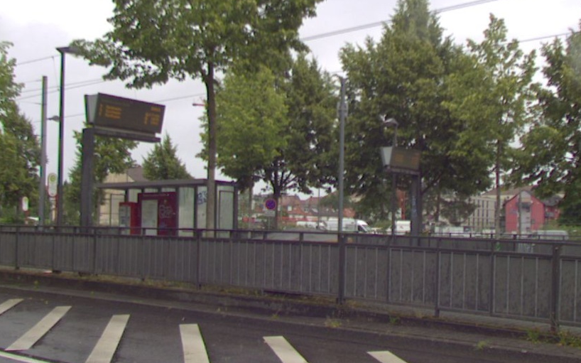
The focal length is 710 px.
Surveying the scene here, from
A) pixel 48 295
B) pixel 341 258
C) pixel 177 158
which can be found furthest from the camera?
pixel 177 158

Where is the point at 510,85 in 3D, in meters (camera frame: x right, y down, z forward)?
(6.03, -2.55, 19.46)

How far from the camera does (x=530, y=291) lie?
7.71 m

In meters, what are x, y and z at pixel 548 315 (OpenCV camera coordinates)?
(2.78, 1.40, 7.55)

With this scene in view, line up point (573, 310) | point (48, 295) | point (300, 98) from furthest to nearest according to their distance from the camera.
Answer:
point (300, 98) → point (48, 295) → point (573, 310)

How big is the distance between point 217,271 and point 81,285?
3476mm

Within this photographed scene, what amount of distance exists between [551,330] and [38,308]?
8.42 metres

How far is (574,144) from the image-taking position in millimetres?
30190

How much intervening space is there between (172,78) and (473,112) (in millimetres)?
10205

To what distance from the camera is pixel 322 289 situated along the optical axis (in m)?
9.54

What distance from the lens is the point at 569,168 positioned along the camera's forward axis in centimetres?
3012

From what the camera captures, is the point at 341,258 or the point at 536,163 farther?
the point at 536,163

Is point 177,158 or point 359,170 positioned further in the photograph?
point 177,158

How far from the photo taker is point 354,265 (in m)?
9.24

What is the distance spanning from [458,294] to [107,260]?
697 cm

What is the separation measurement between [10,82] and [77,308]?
886 centimetres

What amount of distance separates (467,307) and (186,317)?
4.16 meters

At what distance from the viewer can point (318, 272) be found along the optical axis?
380 inches

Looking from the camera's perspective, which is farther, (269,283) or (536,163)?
(536,163)

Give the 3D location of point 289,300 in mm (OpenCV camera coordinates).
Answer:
(-10, 1632, 9911)

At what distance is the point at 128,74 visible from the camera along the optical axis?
12847 millimetres

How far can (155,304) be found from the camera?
1112 cm

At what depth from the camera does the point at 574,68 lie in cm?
3074
